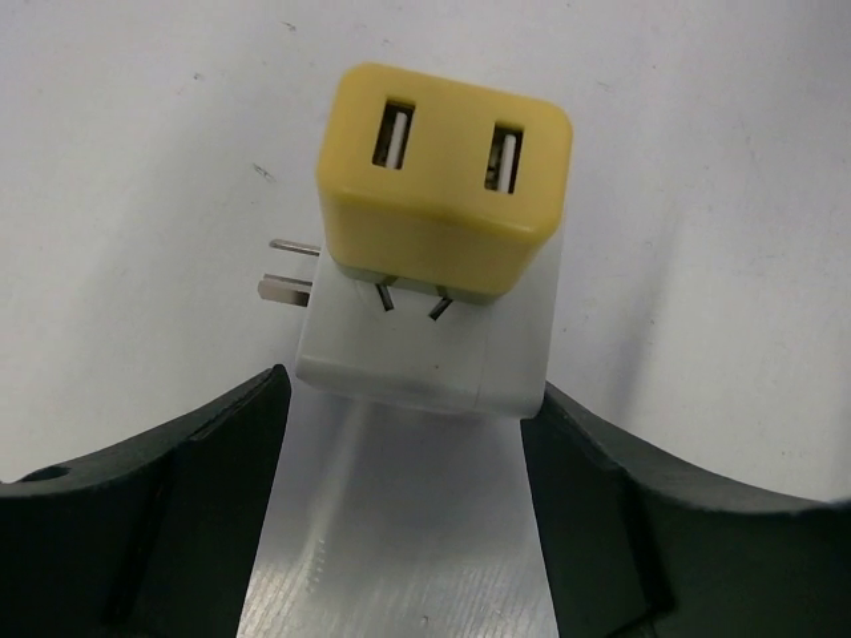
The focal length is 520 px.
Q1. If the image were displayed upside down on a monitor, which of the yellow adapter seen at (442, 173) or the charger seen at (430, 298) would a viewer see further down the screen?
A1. the yellow adapter

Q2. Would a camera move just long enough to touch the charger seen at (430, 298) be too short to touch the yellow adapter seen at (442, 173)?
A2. no

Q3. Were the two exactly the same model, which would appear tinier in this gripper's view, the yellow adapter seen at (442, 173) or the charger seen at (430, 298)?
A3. the charger

